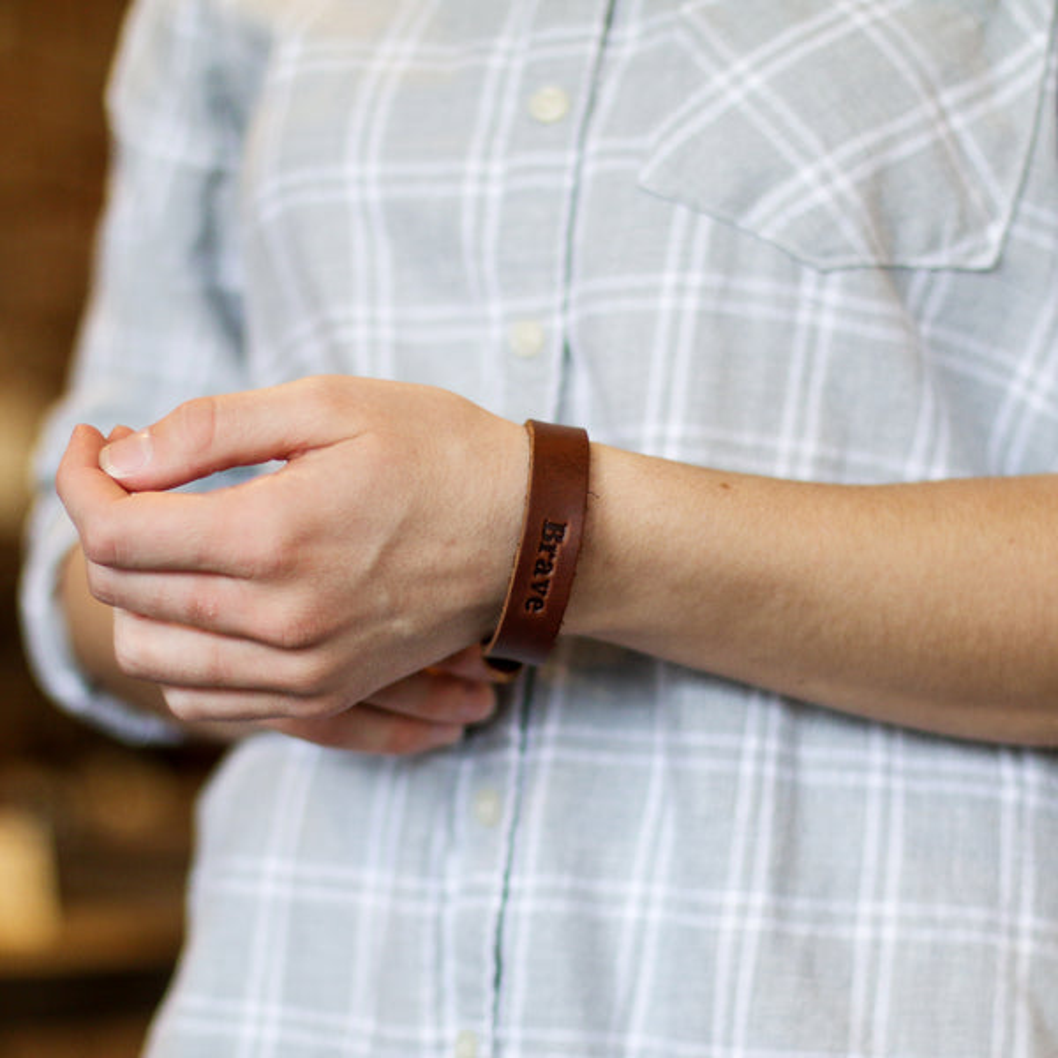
> How long is the leather bracelet located at (543,547) in actual size?
5.9 cm
> The leather bracelet located at (543,547): how wide?
1.4 cm
> How far off is the leather bracelet located at (543,547) from whoever took this picture?
43.6 cm
